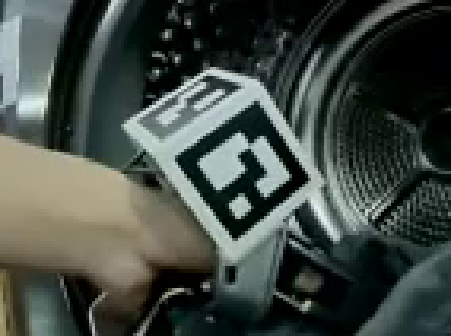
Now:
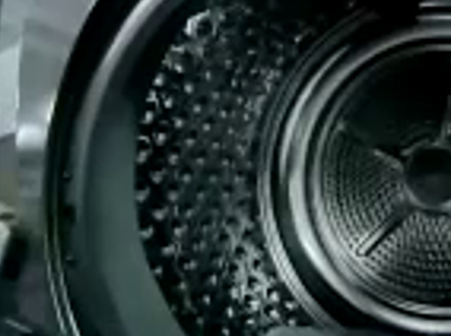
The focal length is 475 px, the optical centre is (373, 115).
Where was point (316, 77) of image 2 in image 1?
[329, 36]
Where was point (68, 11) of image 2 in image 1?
out of view
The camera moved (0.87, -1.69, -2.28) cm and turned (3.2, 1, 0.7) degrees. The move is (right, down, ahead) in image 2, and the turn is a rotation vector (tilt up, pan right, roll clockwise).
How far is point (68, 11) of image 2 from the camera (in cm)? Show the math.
Match in image 1: out of view, so can't triangulate
Depth ≈ 38.1 cm
